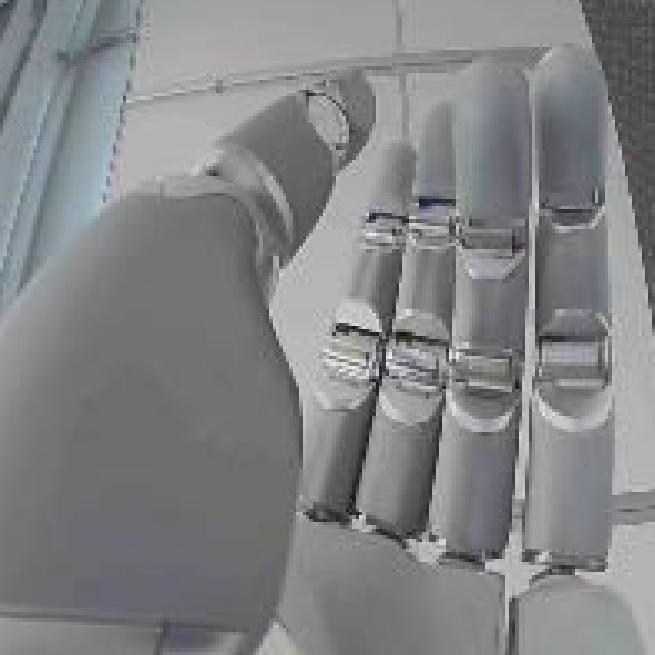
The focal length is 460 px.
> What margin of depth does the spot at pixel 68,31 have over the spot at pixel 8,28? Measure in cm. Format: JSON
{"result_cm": 40}
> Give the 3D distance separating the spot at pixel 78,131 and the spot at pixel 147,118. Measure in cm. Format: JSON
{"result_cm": 80}
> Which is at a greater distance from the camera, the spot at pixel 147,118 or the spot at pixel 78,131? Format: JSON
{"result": "spot at pixel 78,131"}
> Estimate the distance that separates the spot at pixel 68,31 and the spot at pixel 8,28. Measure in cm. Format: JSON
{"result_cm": 44}
